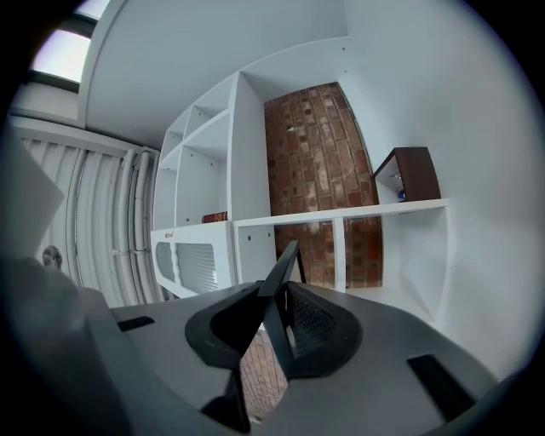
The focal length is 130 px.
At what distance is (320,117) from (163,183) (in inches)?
37.79

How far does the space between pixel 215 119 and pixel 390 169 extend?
0.614m

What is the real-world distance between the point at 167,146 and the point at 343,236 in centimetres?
104.5

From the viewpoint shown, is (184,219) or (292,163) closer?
(184,219)

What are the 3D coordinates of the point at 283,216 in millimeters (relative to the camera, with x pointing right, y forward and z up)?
(17, 269, 1)

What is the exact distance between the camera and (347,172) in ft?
1.589

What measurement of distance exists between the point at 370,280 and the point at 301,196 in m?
0.468

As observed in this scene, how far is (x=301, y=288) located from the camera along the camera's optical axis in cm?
8.9

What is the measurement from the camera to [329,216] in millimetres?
231

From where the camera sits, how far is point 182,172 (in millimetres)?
484

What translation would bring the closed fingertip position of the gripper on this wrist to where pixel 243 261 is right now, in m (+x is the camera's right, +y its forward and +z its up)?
(-0.076, 0.215, -0.062)

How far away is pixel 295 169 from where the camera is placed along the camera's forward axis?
0.574 m

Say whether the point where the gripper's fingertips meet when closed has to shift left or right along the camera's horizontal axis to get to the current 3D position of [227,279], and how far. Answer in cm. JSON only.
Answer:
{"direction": "left", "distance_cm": 11.5}

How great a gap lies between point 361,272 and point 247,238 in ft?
1.558

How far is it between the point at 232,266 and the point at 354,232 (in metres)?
0.459

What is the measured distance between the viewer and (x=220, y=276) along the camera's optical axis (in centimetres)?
31.2

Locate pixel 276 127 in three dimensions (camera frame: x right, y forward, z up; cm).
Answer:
(0.7, 62.0, 49.3)

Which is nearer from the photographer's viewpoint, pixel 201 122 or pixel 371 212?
pixel 371 212

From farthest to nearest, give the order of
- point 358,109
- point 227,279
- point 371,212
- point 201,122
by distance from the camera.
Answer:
point 201,122
point 358,109
point 227,279
point 371,212

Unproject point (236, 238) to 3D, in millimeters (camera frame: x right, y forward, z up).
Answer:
(-98, 316, -53)

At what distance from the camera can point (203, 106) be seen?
0.527 meters

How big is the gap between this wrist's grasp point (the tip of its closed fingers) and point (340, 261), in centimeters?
17.2

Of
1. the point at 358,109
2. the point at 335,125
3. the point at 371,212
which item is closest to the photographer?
the point at 371,212

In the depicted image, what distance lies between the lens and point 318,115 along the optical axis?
0.532m

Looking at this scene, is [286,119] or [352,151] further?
[286,119]

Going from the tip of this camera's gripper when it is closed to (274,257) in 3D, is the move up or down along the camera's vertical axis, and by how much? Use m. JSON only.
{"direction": "down", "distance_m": 0.108}

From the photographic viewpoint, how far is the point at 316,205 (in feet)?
1.752
